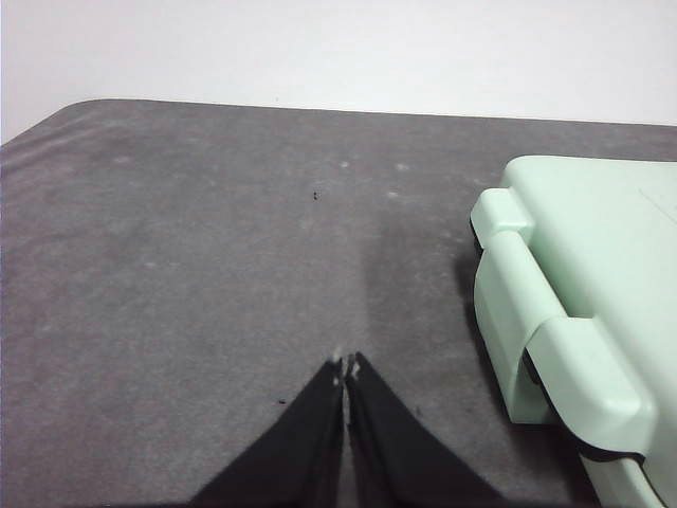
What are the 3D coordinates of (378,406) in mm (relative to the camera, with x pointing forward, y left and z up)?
(91, -6, -29)

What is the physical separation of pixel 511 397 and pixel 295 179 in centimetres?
32.0

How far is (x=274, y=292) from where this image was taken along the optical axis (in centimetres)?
33.6

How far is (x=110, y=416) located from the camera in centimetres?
24.6

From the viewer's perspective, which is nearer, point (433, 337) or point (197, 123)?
point (433, 337)

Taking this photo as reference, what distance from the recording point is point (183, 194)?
44.9 cm

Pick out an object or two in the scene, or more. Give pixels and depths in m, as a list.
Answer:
- griddle cover (592, 275): 0.218 m

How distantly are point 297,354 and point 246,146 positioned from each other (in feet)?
1.110

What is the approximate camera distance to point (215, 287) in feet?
1.105

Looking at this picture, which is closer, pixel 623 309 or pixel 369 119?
pixel 623 309

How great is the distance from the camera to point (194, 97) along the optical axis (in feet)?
2.227

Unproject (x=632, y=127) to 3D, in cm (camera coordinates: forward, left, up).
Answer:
(68.9, -40.7, 18.1)

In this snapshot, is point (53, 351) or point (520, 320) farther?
point (53, 351)

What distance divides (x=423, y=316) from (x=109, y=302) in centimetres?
20.8

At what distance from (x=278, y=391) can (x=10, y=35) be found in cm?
65.0

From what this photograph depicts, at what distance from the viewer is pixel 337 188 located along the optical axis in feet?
1.569

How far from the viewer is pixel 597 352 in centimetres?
18.6

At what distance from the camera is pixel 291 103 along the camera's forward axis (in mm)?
687
